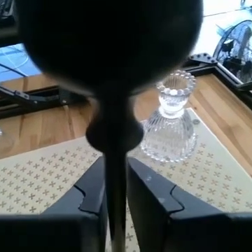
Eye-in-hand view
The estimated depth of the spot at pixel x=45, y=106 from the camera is 57.9cm.
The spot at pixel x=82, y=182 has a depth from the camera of 7.5cm.
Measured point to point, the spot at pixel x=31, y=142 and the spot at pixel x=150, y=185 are 48.3cm apart.
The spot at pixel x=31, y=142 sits 50.3cm from the camera.
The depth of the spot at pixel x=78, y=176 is 26.1cm.
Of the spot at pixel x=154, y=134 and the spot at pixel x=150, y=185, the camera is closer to the spot at pixel x=150, y=185.
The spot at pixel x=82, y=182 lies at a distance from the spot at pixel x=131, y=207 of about 2.9cm.
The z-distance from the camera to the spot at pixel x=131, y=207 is 9.4cm.
